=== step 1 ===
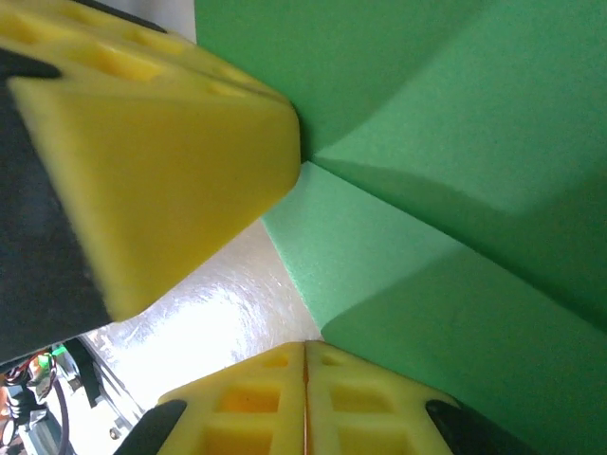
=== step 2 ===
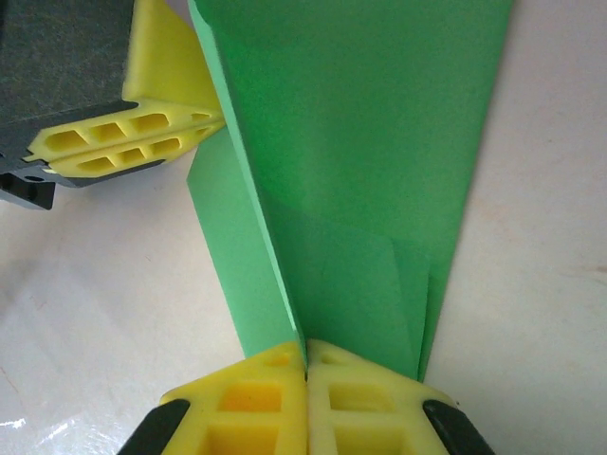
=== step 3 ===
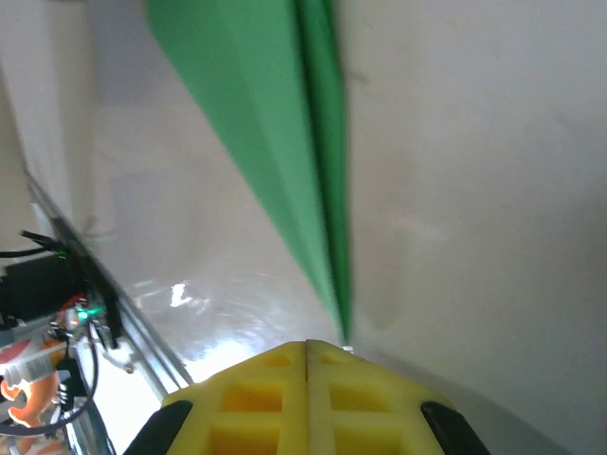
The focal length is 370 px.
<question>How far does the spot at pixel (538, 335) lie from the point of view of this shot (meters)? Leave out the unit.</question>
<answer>0.065</answer>
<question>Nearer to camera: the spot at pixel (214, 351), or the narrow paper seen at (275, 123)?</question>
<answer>narrow paper seen at (275, 123)</answer>
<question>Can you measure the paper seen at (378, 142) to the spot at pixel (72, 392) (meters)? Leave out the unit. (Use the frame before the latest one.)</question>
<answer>0.176</answer>
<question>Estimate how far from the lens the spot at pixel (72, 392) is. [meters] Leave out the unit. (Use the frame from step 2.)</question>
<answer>0.170</answer>
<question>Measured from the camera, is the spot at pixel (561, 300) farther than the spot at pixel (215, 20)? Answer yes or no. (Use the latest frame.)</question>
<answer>no</answer>
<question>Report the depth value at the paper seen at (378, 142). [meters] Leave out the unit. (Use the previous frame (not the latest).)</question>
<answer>0.093</answer>
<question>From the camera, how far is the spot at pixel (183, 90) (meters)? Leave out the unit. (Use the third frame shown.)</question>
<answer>0.138</answer>
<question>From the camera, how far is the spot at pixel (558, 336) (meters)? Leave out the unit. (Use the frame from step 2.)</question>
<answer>0.069</answer>
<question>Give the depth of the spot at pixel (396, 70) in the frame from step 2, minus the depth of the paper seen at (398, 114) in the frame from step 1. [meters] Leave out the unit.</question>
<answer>0.037</answer>
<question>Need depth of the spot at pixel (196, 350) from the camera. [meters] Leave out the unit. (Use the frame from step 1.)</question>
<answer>0.139</answer>
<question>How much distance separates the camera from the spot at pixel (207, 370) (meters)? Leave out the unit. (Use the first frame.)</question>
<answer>0.140</answer>
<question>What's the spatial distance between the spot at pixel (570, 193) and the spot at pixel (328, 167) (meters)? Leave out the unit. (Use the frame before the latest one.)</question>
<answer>0.053</answer>
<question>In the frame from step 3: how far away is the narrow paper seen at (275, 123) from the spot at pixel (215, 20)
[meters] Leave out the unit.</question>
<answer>0.039</answer>
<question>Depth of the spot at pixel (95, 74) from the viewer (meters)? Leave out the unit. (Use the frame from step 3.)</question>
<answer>0.210</answer>
